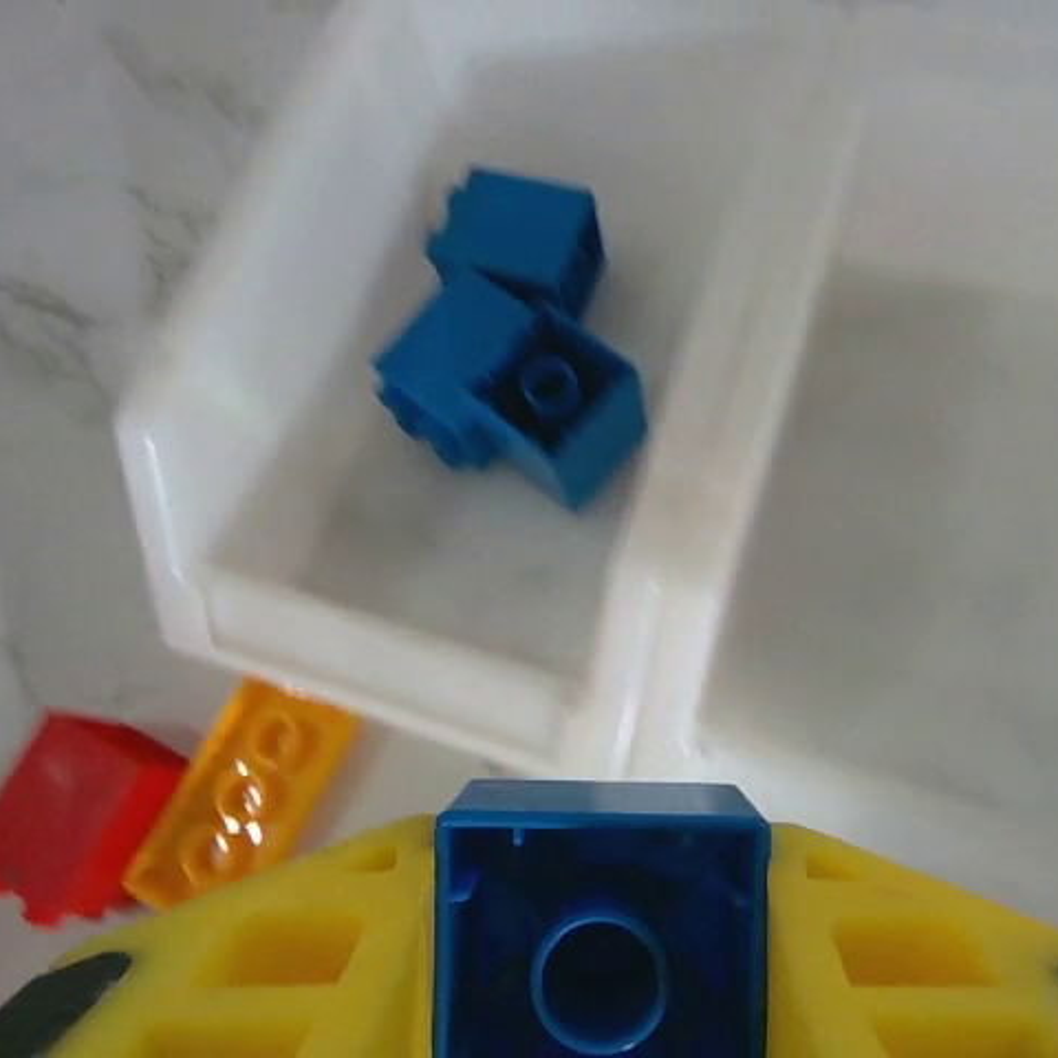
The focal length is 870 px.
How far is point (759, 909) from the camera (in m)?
0.078
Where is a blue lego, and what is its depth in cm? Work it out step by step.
Location: (602, 904)
Edge pixels: (438, 918), (766, 923)
Apparent size = sqrt((766 - 438)**2 + (923 - 918)**2) = 328 px
True size ~ 3.0 cm
Distance from the camera = focal length * true size / apparent size = 870 * 3.0 / 328 = 8.0 cm
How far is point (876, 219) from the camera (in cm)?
23.8
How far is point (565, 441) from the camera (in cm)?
20.7
